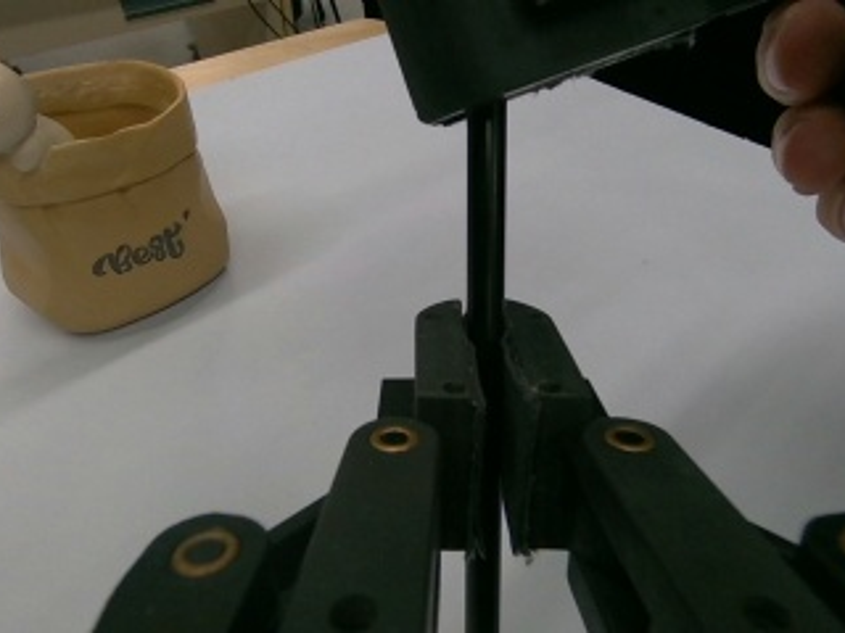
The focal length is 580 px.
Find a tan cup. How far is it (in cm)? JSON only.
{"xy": [106, 220], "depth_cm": 19.5}
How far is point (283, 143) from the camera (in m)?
0.335
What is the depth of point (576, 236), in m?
0.273
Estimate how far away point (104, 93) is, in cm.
22.7
